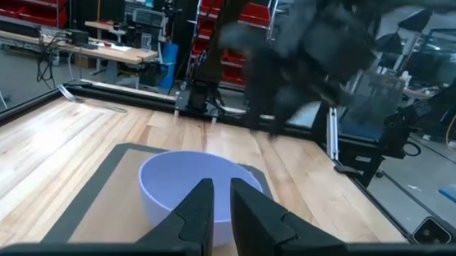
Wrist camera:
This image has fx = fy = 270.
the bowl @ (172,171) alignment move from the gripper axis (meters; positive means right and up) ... -0.048, -0.105
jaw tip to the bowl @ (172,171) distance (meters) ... 0.265
